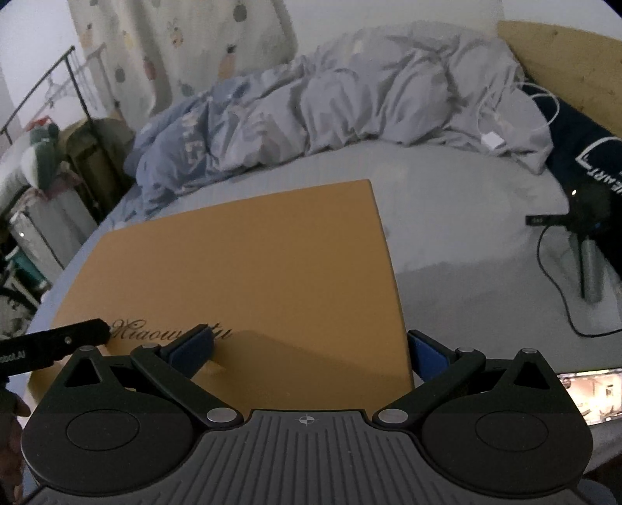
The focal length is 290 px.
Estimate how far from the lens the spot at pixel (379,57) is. roughly 79.5 centimeters
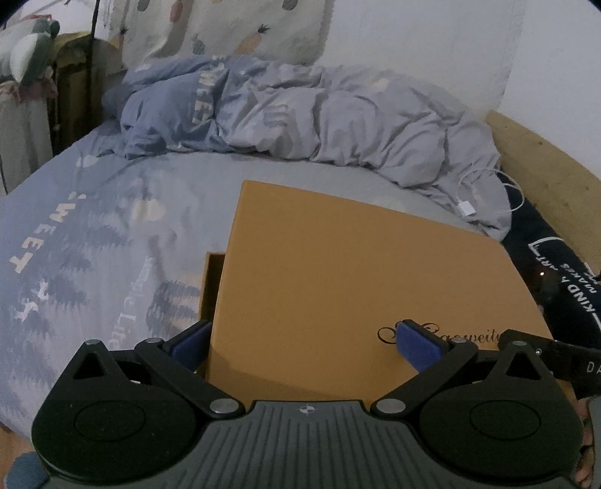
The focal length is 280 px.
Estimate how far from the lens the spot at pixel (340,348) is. roughly 13.4 centimeters
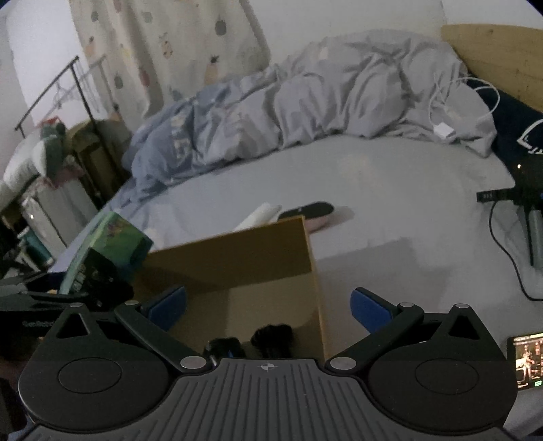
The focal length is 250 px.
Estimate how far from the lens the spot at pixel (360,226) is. roughly 45.7 centimeters
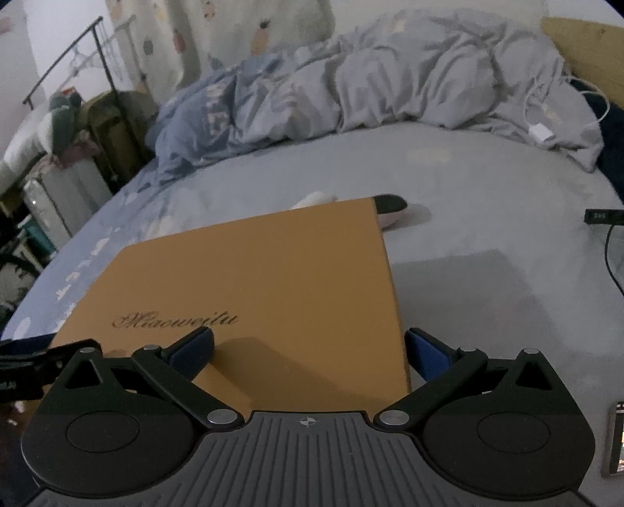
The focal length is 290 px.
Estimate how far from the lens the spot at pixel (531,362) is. roughly 6.7 centimeters
